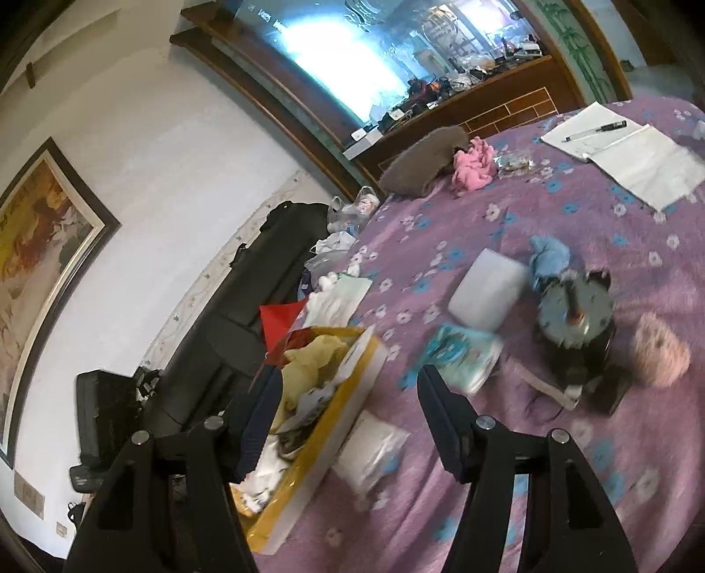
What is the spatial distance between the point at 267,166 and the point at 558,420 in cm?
185.1

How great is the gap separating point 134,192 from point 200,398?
3.824ft

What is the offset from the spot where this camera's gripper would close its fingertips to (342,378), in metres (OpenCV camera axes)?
(-0.008, 0.041, 0.126)

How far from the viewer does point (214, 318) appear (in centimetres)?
121.2

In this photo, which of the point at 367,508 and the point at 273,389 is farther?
the point at 367,508

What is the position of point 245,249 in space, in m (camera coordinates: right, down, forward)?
(-0.572, -0.267, 1.409)

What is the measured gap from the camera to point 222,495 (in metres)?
0.046

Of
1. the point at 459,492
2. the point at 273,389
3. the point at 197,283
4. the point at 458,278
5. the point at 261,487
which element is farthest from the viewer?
the point at 197,283

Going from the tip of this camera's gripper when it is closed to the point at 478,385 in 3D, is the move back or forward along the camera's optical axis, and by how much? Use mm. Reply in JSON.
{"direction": "forward", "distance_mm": 57}

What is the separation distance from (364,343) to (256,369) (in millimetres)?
1010

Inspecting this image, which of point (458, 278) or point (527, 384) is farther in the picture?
point (458, 278)

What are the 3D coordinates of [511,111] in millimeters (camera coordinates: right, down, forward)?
(619, -714, 716)

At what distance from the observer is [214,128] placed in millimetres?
1343

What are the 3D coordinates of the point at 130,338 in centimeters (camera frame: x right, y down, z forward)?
(-114.8, 21.3, 107.4)

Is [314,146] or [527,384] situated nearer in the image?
[527,384]

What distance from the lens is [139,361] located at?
108.8 cm

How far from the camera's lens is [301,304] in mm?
1099

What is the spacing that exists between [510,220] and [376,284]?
9.00 inches

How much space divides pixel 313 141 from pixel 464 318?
5.318 ft

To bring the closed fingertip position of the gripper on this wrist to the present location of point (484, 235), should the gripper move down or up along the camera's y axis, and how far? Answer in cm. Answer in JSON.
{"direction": "up", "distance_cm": 11.8}

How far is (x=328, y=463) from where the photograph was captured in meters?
0.241

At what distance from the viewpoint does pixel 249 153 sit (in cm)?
149.7

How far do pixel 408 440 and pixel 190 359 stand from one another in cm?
122.7

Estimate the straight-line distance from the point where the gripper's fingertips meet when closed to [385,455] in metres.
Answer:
0.132

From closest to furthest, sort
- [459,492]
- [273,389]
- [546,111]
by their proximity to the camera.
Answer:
[273,389] → [459,492] → [546,111]

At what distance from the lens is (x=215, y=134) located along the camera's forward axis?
1.350m

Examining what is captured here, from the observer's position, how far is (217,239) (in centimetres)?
138.7
